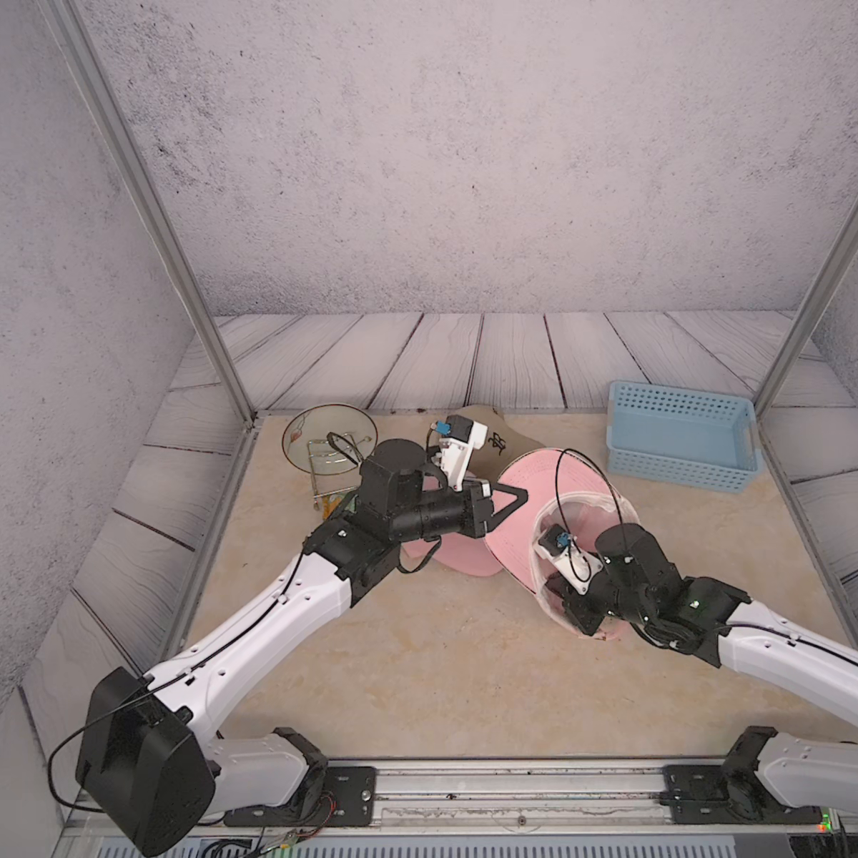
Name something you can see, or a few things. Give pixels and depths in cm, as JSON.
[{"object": "aluminium base rail", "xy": [347, 808], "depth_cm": 73.2}]
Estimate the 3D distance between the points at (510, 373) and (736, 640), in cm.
76.3
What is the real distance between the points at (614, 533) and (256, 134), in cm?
80.0
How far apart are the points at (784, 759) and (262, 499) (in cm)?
95.0
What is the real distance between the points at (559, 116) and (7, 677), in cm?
104.1
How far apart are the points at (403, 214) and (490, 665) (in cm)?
77.1
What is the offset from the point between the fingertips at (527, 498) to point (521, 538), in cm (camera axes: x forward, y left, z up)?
0.1, 0.7, -5.1
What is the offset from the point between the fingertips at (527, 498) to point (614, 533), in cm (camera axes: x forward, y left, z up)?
-6.5, -9.7, -3.6
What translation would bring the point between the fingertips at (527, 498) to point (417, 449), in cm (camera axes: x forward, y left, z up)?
-11.3, 13.2, 6.4
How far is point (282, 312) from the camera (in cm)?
107.5
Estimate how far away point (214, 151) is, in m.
0.851
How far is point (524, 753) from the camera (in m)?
0.788
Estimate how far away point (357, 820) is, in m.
0.725
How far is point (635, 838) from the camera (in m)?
0.717
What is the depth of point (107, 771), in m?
0.429
